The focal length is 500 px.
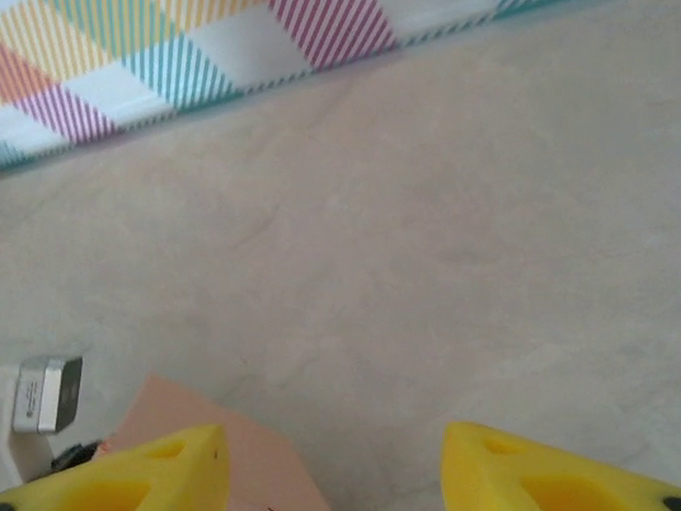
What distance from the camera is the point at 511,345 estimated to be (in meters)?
0.326

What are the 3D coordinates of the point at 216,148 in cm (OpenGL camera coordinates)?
(-12.5, 10.9, -50.2)

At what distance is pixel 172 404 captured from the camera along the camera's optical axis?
28.0 centimetres

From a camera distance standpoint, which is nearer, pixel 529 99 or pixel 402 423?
pixel 402 423

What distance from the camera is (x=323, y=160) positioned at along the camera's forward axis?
0.439 metres

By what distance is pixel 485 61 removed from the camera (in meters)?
0.400

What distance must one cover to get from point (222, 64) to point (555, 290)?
36.9 cm

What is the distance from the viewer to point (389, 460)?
0.335 meters

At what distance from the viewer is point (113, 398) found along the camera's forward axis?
0.456 metres

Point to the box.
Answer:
(261, 488)

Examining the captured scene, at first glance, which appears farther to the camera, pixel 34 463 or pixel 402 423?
pixel 402 423

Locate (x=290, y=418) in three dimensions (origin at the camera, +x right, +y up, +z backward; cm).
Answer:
(-3.8, -12.4, -37.5)

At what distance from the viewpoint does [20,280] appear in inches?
22.67

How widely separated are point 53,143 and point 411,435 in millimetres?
577

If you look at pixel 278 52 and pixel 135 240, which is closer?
pixel 278 52

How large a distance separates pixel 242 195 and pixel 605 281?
0.308 m

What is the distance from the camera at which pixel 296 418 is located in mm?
373

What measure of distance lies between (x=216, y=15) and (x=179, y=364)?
30.7 cm
